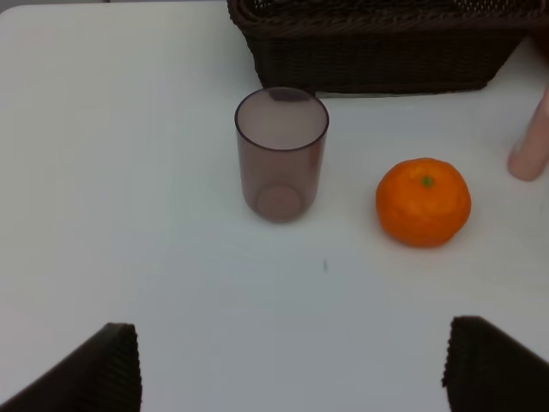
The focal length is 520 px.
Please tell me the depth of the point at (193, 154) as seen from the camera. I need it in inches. 19.2
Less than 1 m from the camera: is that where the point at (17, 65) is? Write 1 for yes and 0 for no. 1
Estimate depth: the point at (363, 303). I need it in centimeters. 40.2
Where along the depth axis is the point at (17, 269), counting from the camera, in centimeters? 41.2
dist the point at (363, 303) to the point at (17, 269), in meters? 0.270
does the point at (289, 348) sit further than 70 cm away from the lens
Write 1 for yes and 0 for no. 0
